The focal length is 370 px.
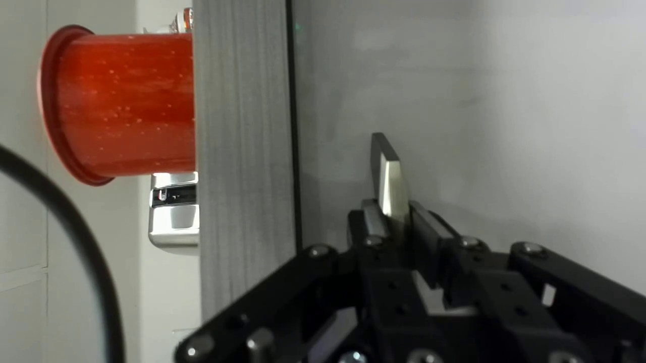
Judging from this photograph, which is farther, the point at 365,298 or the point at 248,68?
the point at 248,68

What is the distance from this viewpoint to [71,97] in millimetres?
176

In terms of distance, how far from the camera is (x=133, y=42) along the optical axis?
191mm

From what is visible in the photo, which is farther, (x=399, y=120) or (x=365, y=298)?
(x=399, y=120)

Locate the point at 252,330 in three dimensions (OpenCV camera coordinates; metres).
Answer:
(-0.017, 0.035, 0.087)

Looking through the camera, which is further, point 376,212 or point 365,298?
point 376,212

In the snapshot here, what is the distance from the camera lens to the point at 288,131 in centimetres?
15.1

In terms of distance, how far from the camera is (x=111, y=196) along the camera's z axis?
2.324 feet

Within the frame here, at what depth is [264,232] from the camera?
14.6 cm

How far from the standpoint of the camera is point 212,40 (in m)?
0.147

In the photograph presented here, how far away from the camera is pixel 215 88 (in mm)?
147

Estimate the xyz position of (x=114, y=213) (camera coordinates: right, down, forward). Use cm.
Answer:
(-40.1, 6.0, 71.2)

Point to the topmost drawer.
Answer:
(484, 116)

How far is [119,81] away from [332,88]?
0.337 feet

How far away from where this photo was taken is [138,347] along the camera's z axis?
29.04 inches

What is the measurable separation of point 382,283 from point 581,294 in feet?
0.182

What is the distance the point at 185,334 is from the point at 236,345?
2.564 ft
